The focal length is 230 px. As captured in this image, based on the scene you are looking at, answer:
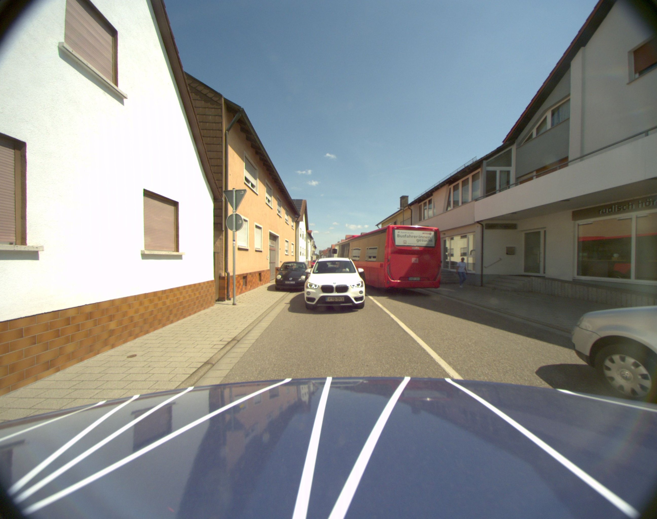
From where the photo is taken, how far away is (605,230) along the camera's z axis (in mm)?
12232

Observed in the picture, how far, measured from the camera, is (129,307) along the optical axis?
415 cm

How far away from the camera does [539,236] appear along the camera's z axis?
40.4 feet

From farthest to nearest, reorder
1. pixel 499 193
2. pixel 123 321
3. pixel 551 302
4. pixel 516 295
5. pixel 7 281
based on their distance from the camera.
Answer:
pixel 499 193, pixel 516 295, pixel 551 302, pixel 123 321, pixel 7 281

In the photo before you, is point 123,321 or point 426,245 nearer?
point 123,321

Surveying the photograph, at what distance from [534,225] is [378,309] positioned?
9.75m

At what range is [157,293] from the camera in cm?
488

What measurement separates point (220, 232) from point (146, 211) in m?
3.27

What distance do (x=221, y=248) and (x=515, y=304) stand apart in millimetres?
11013

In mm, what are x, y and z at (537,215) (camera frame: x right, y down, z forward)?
(8908, -2018, 9889)

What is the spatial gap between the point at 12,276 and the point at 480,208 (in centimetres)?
1497

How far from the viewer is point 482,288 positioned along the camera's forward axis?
12260 millimetres

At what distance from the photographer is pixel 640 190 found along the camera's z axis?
6.21 m

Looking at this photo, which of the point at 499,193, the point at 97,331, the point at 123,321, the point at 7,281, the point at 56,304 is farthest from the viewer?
the point at 499,193

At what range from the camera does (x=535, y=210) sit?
8.75m

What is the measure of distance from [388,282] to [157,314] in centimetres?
727

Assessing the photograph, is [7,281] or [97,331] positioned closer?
[7,281]

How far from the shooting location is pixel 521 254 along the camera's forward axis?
12.3 meters

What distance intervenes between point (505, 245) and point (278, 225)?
14428 millimetres

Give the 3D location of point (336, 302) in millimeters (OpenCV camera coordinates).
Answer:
(200, 1154, 6515)

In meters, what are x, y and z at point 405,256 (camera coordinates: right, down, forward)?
(3.00, -0.22, 9.18)

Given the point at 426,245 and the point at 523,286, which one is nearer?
the point at 426,245

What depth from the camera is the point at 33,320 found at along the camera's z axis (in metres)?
2.78
